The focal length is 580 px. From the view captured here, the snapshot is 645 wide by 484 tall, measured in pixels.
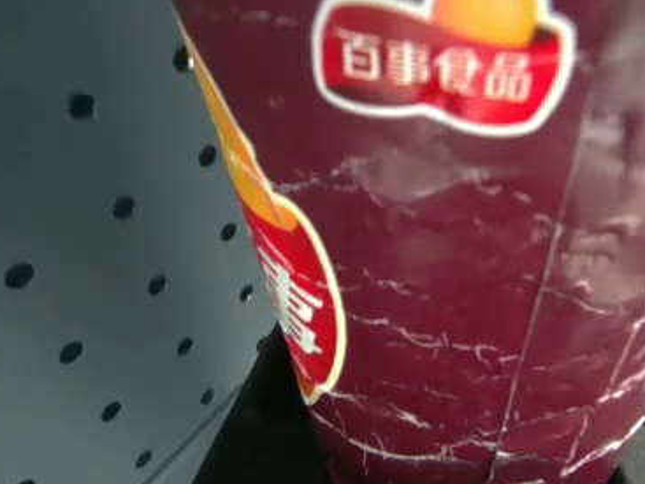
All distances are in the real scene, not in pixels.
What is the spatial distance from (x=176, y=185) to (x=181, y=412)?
0.230ft

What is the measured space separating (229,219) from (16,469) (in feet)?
0.243

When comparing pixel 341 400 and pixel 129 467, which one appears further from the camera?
pixel 129 467

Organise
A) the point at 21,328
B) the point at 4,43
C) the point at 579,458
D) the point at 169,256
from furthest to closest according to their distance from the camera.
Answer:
1. the point at 169,256
2. the point at 21,328
3. the point at 4,43
4. the point at 579,458

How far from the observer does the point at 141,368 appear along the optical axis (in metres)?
0.150

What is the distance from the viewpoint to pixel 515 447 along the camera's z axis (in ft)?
0.202

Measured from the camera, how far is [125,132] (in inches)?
4.79

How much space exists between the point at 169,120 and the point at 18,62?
0.107 feet

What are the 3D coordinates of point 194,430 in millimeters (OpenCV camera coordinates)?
(-39, 57, 178)

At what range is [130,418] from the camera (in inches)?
6.05

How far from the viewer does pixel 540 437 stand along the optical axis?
6.0 centimetres

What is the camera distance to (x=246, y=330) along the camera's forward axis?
7.13 inches

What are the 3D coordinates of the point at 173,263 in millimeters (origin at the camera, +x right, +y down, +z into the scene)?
(-36, 5, 145)

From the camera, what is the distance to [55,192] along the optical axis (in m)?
0.115

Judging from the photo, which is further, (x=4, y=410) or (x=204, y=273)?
(x=204, y=273)

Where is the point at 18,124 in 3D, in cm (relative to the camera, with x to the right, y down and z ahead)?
(-5.1, -2.0, 10.5)

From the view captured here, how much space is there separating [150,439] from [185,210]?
0.067 m

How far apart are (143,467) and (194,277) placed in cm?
5.8

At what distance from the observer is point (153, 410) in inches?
6.28

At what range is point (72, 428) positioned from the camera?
13.9 cm

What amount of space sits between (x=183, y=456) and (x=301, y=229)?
0.490 feet

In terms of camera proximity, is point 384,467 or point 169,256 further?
point 169,256

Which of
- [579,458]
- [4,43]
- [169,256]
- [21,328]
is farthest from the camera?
[169,256]
